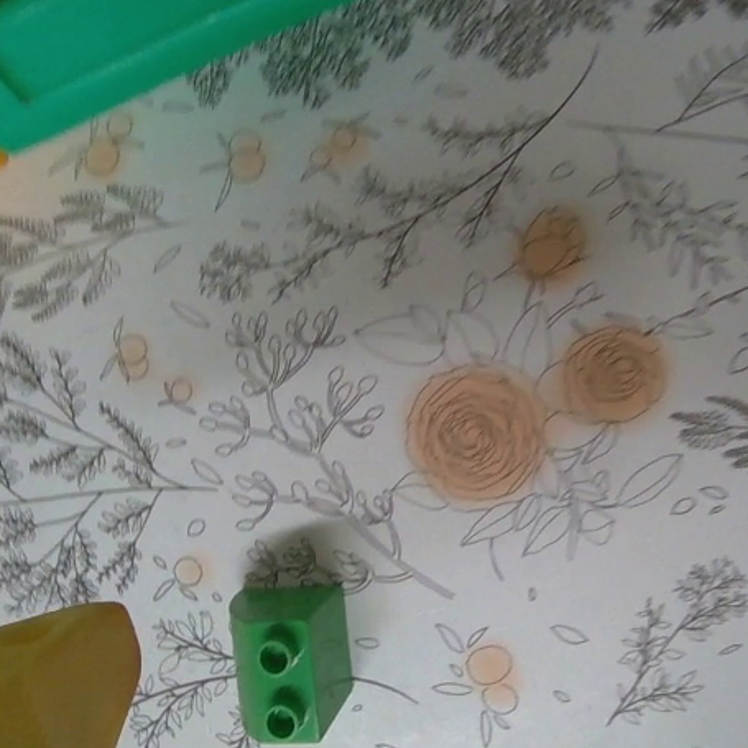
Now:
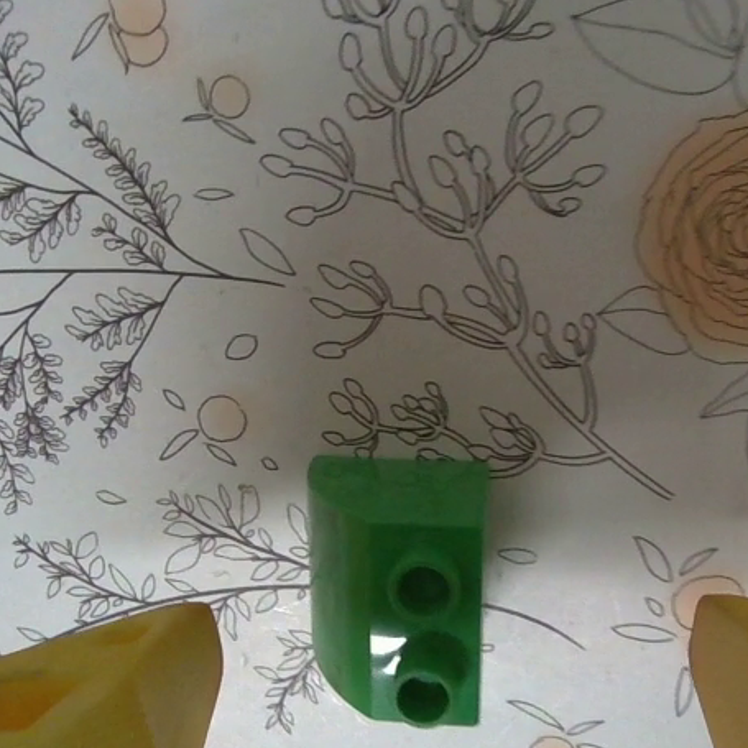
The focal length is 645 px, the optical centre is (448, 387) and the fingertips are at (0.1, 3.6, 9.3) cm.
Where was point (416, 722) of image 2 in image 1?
[280, 739]
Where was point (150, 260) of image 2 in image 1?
[143, 482]
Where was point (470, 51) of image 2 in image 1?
[304, 355]
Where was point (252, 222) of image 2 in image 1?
[197, 456]
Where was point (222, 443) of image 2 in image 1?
[189, 586]
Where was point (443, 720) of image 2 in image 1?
[295, 737]
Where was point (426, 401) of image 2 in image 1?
[302, 550]
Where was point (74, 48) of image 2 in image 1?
[101, 373]
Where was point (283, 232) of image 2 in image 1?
[214, 460]
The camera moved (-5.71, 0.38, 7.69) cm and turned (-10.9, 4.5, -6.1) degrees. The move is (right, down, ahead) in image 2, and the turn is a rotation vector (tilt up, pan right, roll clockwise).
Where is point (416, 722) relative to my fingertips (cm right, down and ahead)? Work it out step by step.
Same point in image 1: (280, 739)
Lens distortion: small
With the camera's turn undone = (280, 739) rotated by (10.9, -4.5, 6.1) degrees = (211, 579)
Disparity in x = 211 - 416 = -205 px
Pixels from centre = 211 - 448 = -237 px
Depth = (focal length × move right - pixels from centre × move ahead) / disparity = (645 × (-5.71) - (-237) × 7.69) / (-205) = (-3682.95 - (-1822.53)) / (-205) = -1860.42 / (-205) = 9.1 cm
Right of the camera = (x - centre x) × depth / focal length = (416 - 448) × 9.1 / 645 = -0.5 cm
Down from the camera = (y - centre y) × depth / focal length = (722 - 387) × 9.1 / 645 = 4.7 cm
Offset = (right, down, depth) - fingertips = (-0.5, 4.7, 9.1) - (0.1, 3.6, 9.3) = (-0.6, 1.1, -0.2) cm
If I closed now, would that point be between the fingertips? yes
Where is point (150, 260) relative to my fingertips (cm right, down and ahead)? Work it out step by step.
Same point in image 1: (143, 482)
Lens distortion: small
With the camera's turn undone = (143, 482) rotated by (10.9, -4.5, 6.1) degrees = (78, 323)
Disparity in x = 78 - 150 = -72 px
Pixels from centre = 78 - 448 = -370 px
Depth = (focal length × move right - pixels from centre × move ahead) / disparity = (645 × (-5.71) - (-370) × 7.69) / (-72) = (-3682.95 - (-2845.3)) / (-72) = -837.65 / (-72) = 11.6 cm
Right of the camera = (x - centre x) × depth / focal length = (150 - 448) × 11.6 / 645 = -5.4 cm
Down from the camera = (y - centre y) × depth / focal length = (260 - 387) × 11.6 / 645 = -2.3 cm
Offset = (right, down, depth) - fingertips = (-5.4, -2.3, 11.6) - (0.1, 3.6, 9.3) = (-5.5, -5.9, 2.3) cm
If I closed now, would that point be between the fingertips? no
